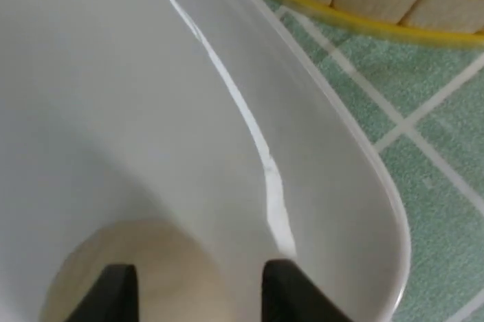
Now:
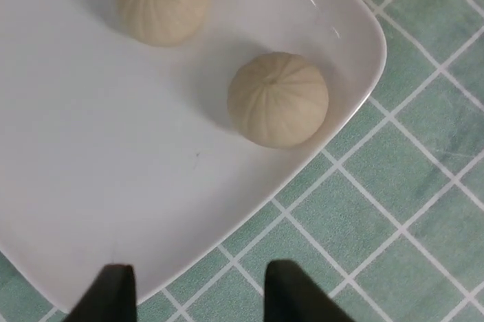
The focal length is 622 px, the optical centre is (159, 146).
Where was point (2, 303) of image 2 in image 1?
out of view
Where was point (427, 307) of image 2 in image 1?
out of view
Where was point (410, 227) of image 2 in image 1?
out of view
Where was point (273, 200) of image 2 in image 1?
out of view
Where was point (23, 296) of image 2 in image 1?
out of view
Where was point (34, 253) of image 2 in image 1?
out of view
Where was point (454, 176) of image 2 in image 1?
out of view
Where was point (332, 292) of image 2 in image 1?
out of view
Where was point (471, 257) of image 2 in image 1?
out of view
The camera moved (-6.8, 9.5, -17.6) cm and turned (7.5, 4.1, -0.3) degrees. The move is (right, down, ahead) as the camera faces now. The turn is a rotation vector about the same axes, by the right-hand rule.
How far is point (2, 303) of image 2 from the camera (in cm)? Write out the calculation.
In image 1: out of view, so can't triangulate
Depth by eye: about 35.2 cm
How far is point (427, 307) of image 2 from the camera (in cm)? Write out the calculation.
In image 1: out of view, so can't triangulate
Depth by eye: about 32.4 cm
